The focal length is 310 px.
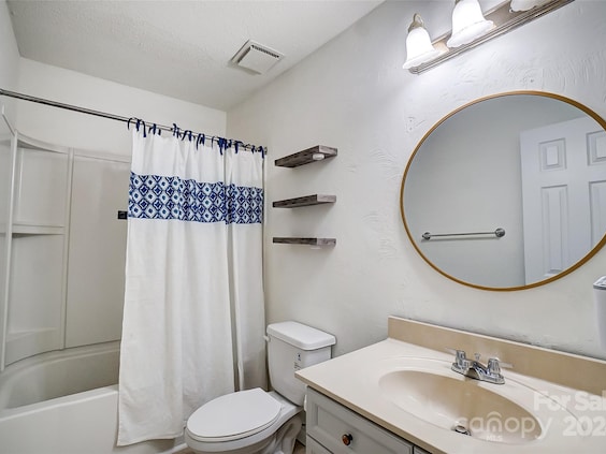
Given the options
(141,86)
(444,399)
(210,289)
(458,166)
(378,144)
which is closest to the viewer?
(444,399)

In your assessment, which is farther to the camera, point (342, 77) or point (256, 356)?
point (256, 356)

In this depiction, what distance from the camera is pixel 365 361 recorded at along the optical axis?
114cm

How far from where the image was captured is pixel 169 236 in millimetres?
1824

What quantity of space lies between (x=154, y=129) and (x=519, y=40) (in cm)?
179

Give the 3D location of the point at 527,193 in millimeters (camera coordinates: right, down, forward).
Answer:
(764, -114, 1052)

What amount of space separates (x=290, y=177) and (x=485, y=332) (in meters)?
1.41

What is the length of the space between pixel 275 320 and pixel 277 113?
1.48 m

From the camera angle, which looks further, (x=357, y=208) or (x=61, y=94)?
(x=61, y=94)

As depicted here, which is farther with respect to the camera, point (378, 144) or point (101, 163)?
point (101, 163)

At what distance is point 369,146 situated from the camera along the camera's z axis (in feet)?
5.07

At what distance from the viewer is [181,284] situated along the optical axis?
5.99ft

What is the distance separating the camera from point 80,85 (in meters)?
2.20

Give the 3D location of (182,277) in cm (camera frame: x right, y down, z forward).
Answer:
(-73, 30, 184)

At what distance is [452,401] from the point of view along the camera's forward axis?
102 cm

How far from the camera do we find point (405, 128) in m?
1.40

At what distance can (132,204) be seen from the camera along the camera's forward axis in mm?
1702

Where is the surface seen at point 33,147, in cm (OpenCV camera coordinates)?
(-179, -53, 202)

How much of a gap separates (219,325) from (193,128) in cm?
172

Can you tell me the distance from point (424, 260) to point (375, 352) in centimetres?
43

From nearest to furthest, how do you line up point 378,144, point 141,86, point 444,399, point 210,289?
point 444,399
point 378,144
point 210,289
point 141,86

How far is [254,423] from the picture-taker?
142 cm

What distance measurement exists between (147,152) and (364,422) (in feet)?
5.70
